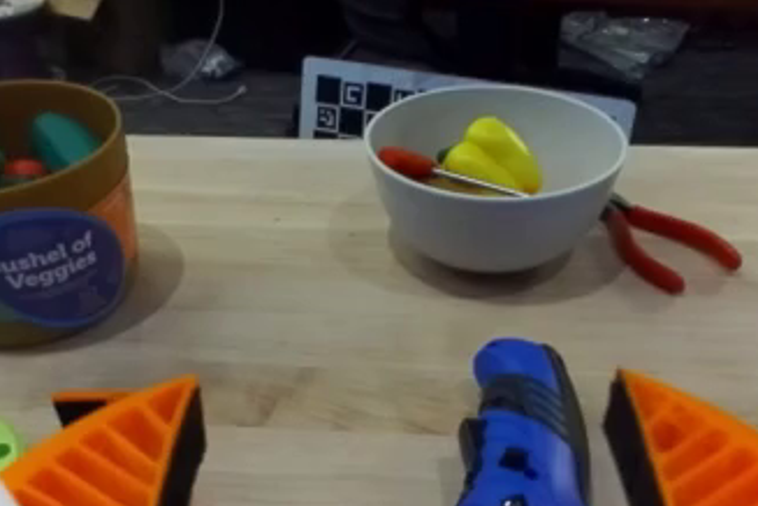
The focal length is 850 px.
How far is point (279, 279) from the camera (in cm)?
50.2
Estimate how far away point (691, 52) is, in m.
3.187
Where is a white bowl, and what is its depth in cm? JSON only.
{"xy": [485, 233], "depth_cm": 45.3}
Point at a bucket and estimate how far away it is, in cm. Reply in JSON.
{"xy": [17, 256], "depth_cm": 41.0}
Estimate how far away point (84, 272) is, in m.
0.441
